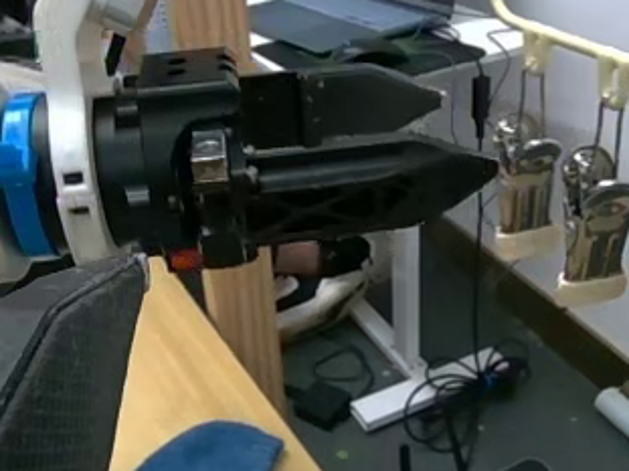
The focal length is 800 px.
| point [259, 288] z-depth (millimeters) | 544 |
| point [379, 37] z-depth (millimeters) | 1174 |
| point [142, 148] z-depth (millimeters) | 214 |
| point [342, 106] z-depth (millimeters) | 266 |
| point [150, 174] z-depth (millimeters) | 215 |
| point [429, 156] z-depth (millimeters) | 212 |
